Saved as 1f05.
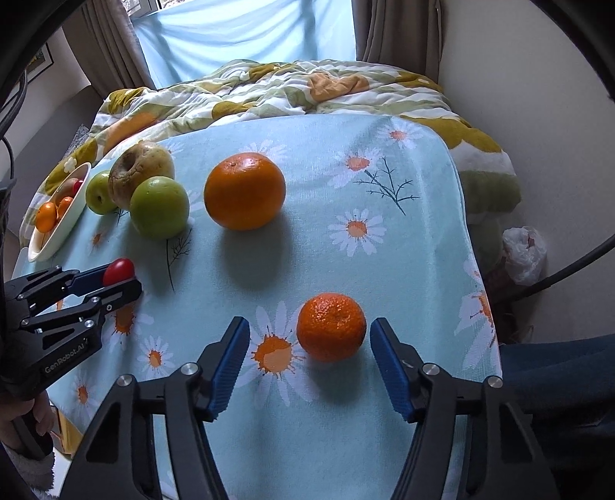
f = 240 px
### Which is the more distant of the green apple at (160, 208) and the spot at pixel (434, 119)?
the spot at pixel (434, 119)

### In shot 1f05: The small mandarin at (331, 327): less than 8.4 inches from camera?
yep

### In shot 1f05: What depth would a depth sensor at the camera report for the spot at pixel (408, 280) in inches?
~5.7 inches

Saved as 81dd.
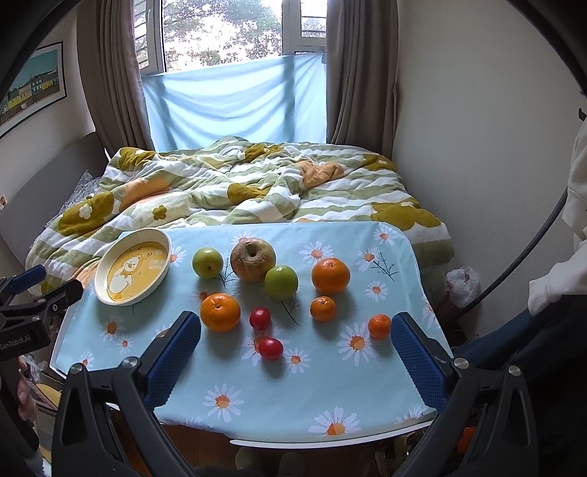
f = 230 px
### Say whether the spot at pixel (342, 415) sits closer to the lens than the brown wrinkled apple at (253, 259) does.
yep

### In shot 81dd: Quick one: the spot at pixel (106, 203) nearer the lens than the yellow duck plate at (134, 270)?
nope

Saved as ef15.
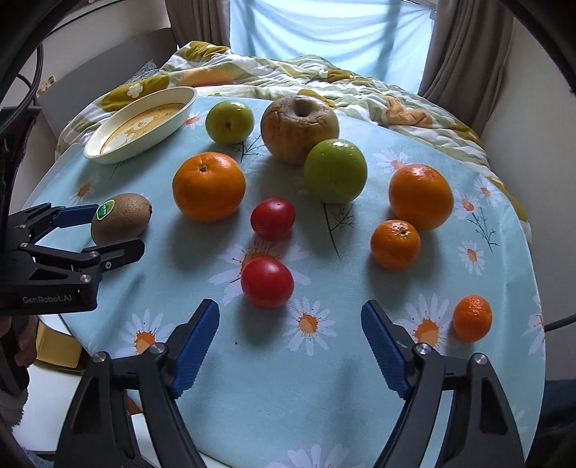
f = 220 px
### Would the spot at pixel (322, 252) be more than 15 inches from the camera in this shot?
nope

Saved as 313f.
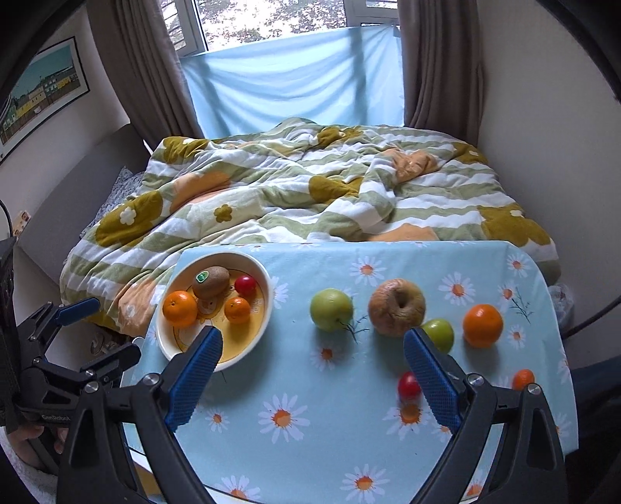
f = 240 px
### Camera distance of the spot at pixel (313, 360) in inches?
~11.3 inches

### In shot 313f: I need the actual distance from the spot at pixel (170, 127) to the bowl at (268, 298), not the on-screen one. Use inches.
~57.6 inches

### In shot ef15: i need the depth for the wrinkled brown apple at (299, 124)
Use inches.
~6.3 inches

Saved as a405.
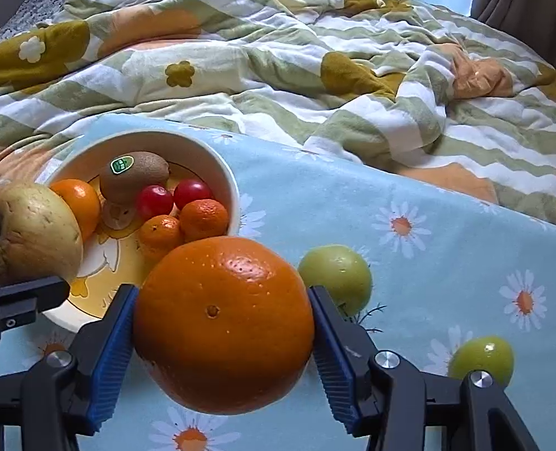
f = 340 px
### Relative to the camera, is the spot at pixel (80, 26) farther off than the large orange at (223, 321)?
yep

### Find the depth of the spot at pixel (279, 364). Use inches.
~3.4 inches

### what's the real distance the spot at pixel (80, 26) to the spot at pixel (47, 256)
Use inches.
~31.8 inches

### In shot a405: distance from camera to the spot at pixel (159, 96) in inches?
~25.9 inches

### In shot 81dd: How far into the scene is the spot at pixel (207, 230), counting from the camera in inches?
~18.5 inches

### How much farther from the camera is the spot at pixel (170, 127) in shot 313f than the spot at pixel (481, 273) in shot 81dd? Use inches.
20.3 inches

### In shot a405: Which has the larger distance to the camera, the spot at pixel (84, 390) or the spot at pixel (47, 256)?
the spot at pixel (47, 256)

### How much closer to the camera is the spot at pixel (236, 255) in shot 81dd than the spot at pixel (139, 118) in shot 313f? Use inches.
26.5 inches

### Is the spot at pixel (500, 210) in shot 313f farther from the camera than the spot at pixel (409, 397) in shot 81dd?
yep

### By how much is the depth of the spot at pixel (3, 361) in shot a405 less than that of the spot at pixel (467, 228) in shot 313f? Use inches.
12.6 inches

